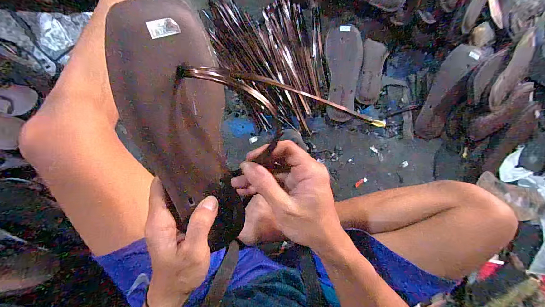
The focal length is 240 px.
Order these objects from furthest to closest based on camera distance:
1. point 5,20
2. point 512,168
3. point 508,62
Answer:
point 512,168 → point 508,62 → point 5,20

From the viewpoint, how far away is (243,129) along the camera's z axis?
0.549 metres

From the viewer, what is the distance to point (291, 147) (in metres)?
0.254

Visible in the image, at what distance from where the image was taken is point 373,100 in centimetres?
60.4

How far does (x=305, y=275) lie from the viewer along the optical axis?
36.7 cm

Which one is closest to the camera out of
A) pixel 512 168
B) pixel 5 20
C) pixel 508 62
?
pixel 5 20

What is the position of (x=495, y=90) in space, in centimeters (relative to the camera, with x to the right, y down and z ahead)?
(53.5, -15.0, 57.7)

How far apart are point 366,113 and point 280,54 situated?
0.259 meters

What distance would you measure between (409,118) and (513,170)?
358 millimetres

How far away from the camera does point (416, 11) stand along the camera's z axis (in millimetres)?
554

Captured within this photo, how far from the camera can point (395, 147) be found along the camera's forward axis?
0.604 meters

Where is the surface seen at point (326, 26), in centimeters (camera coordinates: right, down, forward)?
(13.0, -30.4, 57.5)

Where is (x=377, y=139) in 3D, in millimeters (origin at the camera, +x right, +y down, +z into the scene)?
(262, -34, 602)

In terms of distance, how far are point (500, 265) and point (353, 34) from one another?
63.4 centimetres

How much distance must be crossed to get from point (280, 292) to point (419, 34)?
0.634m

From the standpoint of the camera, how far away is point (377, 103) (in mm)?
607

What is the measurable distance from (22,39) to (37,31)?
0.030 meters

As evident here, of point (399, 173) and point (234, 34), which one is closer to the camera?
point (234, 34)

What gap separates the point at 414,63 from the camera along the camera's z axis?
0.598m

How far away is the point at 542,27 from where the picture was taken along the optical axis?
670 mm

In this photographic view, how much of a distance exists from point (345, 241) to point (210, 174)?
161 mm

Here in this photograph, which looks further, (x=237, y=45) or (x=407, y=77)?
(x=407, y=77)

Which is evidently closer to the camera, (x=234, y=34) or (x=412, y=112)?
(x=234, y=34)
